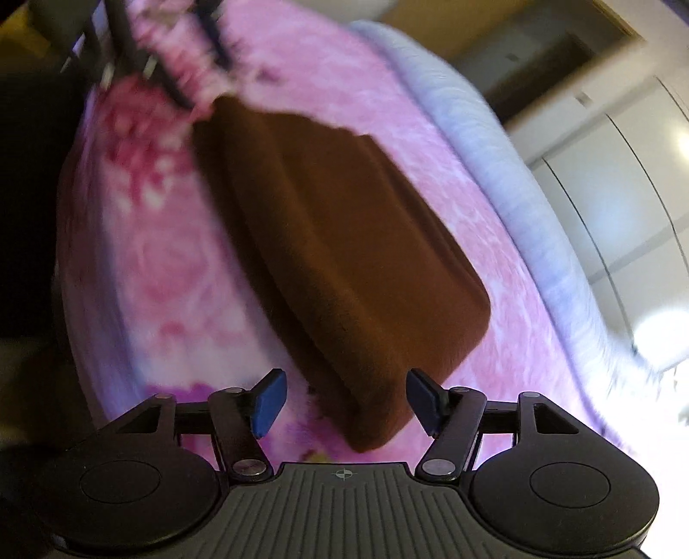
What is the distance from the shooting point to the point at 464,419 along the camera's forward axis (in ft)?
0.245

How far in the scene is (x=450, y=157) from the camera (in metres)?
0.699

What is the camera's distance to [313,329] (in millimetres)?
166

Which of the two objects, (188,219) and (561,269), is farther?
(561,269)

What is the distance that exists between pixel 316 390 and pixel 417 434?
94 millimetres

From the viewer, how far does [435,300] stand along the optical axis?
0.829ft

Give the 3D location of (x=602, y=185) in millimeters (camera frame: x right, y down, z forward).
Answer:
(1474, -634, 1313)

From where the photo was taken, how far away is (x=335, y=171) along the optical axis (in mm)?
269

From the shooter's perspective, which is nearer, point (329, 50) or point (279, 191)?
point (279, 191)

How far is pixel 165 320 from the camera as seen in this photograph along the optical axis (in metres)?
0.150

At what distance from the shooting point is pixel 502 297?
0.502m

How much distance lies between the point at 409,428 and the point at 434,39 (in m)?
2.338

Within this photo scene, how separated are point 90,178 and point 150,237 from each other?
0.069m

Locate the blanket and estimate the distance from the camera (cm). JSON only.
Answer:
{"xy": [142, 267], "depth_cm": 15.3}

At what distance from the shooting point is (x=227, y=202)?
206mm

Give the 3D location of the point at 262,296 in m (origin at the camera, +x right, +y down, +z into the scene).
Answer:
(-0.052, 0.001, 0.195)

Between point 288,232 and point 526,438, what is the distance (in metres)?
0.169

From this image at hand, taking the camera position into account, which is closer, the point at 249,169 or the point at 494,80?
the point at 249,169
